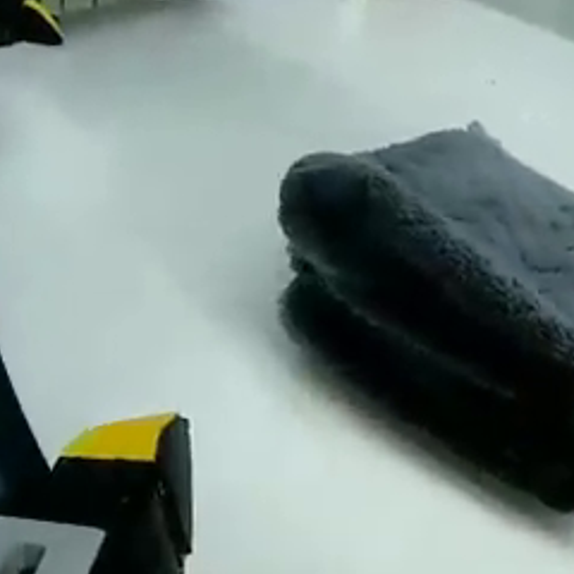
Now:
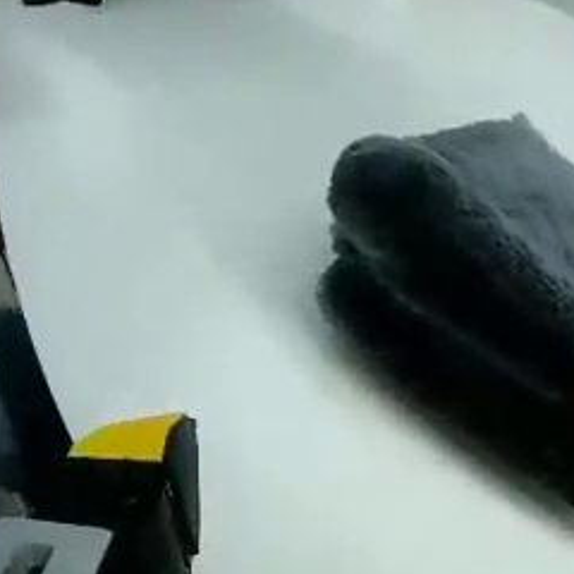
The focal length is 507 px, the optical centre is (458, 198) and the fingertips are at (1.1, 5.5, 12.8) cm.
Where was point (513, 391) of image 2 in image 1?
[474, 394]
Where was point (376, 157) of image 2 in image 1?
[322, 174]
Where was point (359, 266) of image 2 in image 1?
[317, 284]
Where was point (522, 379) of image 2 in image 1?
[477, 381]
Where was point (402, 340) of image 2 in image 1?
[364, 354]
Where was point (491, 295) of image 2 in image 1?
[440, 301]
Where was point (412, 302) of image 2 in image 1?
[368, 315]
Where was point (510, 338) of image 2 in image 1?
[463, 342]
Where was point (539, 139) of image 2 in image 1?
[494, 146]
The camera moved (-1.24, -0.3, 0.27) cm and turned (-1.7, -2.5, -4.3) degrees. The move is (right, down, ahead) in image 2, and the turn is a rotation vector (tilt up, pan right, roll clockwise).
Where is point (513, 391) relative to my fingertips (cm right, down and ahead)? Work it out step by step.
In image 1: (474, 394)
Lens distortion: too large to triangulate
Depth by eye: about 18.8 cm
Right of the camera: about 2.1 cm
Down from the camera: about 7.6 cm
From the fingertips = (right, down, depth) - fingertips = (2.1, 7.6, 18.8) - (1.1, 5.5, 12.8) = (1.0, 2.1, 6.0) cm
Between the fingers? no
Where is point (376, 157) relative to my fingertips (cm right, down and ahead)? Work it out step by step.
In image 1: (322, 174)
Lens distortion: too large to triangulate
Depth by eye: about 18.3 cm
Right of the camera = (x - centre x) * depth / focal length = (376 - 458) * 18.3 / 507 = -3.0 cm
Down from the camera = (y - centre y) * depth / focal length = (157 - 198) * 18.3 / 507 = -1.5 cm
From the fingertips = (right, down, depth) - fingertips = (-3.0, -1.5, 18.3) - (1.1, 5.5, 12.8) = (-4.1, -7.0, 5.5) cm
Between the fingers? no
